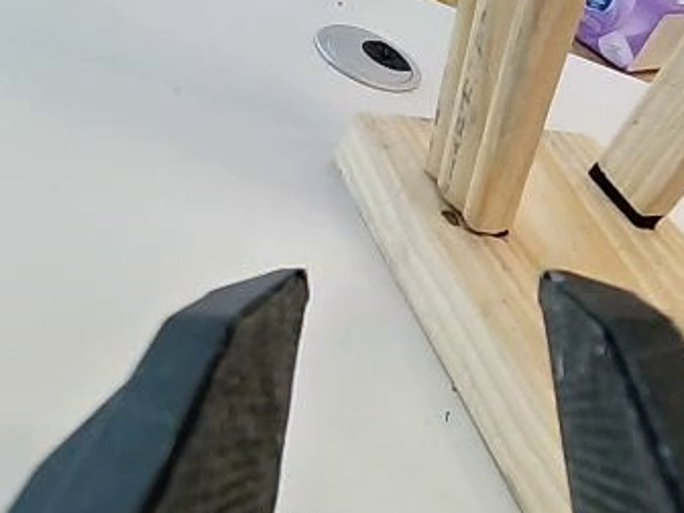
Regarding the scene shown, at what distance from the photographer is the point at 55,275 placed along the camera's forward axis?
0.17 m

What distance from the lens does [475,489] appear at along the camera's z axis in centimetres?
16.8

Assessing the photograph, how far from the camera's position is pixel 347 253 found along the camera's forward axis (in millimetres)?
217

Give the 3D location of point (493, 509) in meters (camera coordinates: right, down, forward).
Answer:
(0.041, 0.068, 0.166)

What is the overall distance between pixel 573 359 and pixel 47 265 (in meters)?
0.14

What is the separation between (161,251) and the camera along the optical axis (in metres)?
0.19

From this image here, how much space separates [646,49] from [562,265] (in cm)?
43.6

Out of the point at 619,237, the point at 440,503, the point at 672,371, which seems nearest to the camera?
the point at 672,371

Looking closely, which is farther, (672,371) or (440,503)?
(440,503)

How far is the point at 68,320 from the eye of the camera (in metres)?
0.17

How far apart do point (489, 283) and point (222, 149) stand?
11.1 cm

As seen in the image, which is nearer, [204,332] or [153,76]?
[204,332]

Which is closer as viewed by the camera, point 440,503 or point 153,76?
point 440,503

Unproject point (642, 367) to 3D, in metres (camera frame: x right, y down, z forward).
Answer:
(0.032, 0.012, 0.064)

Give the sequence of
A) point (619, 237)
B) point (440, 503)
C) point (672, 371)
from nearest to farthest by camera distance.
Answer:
point (672, 371)
point (440, 503)
point (619, 237)

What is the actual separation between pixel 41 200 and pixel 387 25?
0.25 metres

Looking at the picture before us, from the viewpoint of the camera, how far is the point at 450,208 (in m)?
0.21

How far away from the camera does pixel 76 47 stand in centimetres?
24.6

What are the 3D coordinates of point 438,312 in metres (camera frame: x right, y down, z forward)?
(0.031, 0.018, 0.193)

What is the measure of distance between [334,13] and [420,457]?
270mm

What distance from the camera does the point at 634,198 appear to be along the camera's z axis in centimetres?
25.3

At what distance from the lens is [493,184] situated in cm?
19.5
